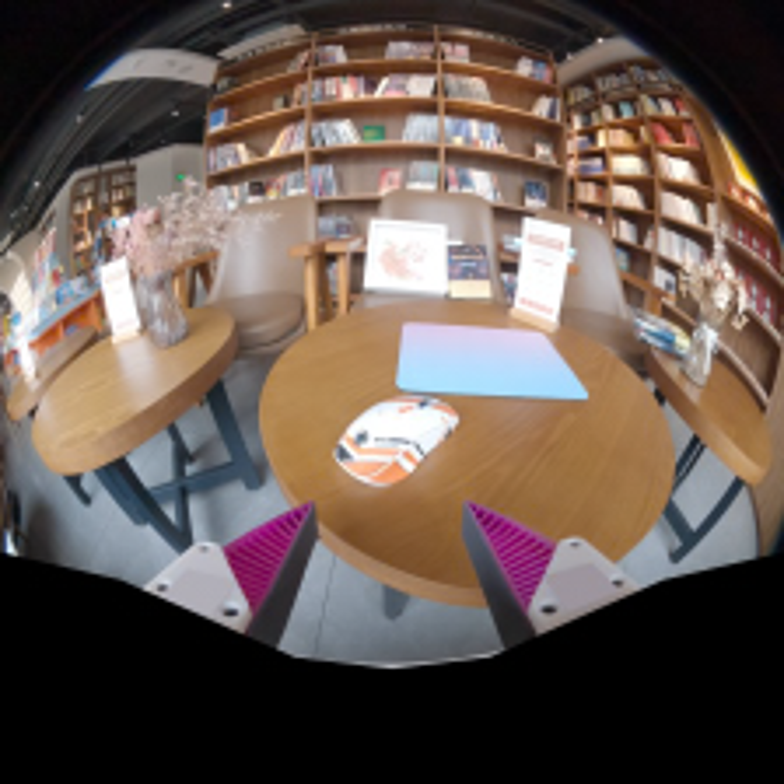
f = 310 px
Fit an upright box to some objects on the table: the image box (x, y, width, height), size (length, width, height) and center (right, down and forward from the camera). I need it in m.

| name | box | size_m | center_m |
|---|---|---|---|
| white orange computer mouse | [332, 396, 126, 90] | [0.109, 0.055, 0.036] | [0.007, 0.040, 0.271] |

